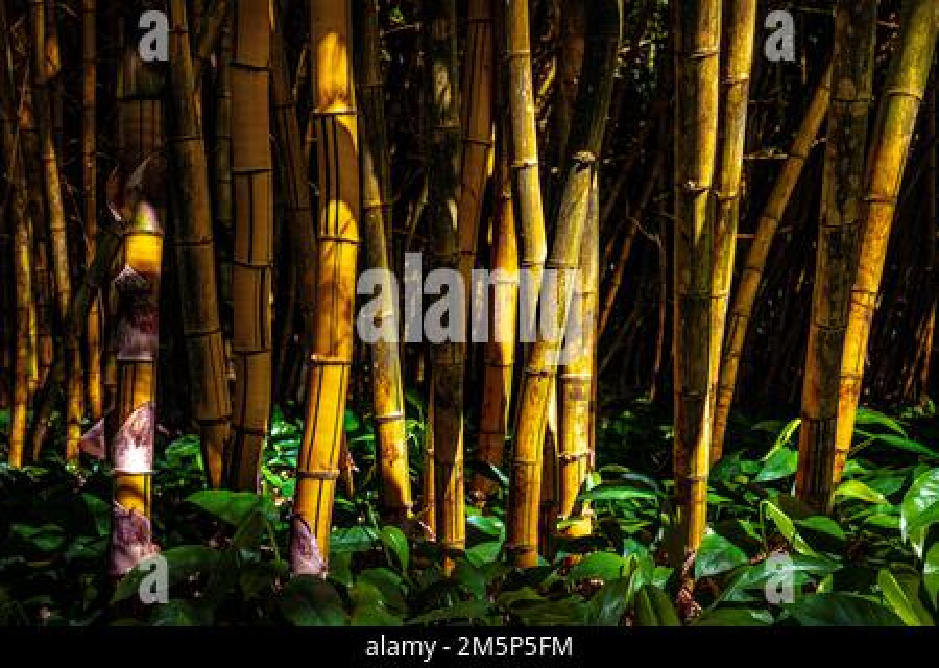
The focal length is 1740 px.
Query: In this picture, how far from the camera is the bamboo stalk seen at column 136, row 372 in metres? Round it. Number only.
Result: 4.0
Query: Depth to the green leaf seen at column 841, row 610, please. I need it in metres. Round it. Number only.
Result: 3.8
